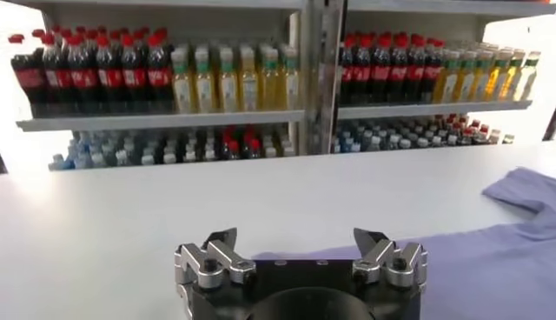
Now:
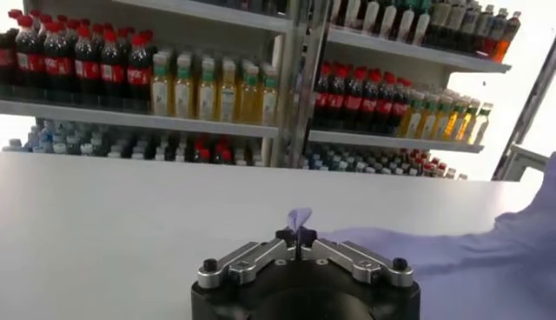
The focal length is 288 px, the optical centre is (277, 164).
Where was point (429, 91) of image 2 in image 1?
[464, 48]
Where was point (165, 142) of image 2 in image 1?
[193, 139]
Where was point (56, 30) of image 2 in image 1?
[77, 42]
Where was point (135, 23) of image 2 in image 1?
[148, 23]
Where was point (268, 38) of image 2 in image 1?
[283, 17]
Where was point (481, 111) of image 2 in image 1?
[527, 62]
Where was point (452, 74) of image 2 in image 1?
[488, 25]
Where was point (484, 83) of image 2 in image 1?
[528, 30]
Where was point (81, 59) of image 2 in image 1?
[103, 68]
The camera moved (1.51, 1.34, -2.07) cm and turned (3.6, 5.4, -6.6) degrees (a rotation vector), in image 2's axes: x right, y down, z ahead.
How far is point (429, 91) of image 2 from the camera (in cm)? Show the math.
Same point in image 1: (464, 48)
Lens distortion: small
Corrected for the turn = (464, 48) rotated by (-3.6, -5.4, 6.6) degrees = (434, 93)
Disparity in x = 434 − 429 = 5 px, too small to triangulate
Estimated depth ≈ 125.1 cm
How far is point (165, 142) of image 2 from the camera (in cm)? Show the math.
Same point in image 1: (193, 139)
Lens distortion: small
Corrected for the turn = (193, 139) rotated by (-3.6, -5.4, 6.6) degrees = (166, 145)
Disparity in y = 145 − 142 = 3 px, too small to triangulate
Estimated depth ≈ 113.1 cm
